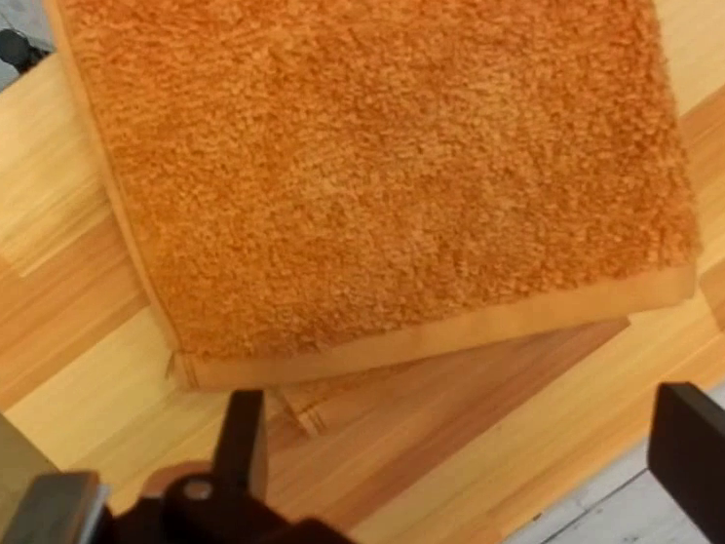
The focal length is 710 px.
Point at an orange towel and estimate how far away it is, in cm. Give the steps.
Position in the image: (391, 151)
Endpoints: (111, 192), (673, 101)
Size in the image = √((673 − 111)² + (192 − 101)²) = 569 px
Actual size ≈ 17.3 cm
Depth = focal length × actual size / size in the image = 710 × 17.3 / 569 = 21.6 cm
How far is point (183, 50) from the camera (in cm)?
20.3
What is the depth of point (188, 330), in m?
0.232
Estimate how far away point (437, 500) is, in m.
0.278
